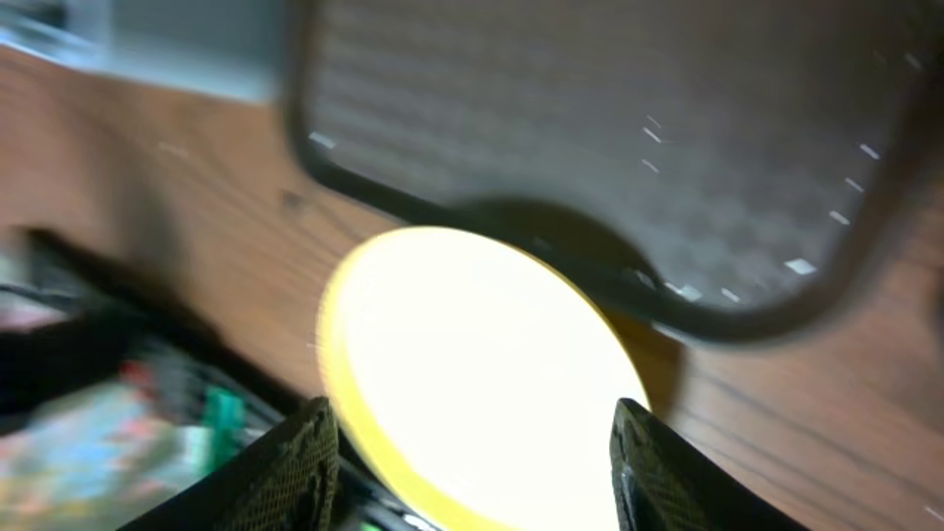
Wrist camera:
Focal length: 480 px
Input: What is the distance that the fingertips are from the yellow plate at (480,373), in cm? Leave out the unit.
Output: 16.8
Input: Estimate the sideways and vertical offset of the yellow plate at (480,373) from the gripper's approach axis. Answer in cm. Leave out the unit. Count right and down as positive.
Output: (0.6, 9.2)
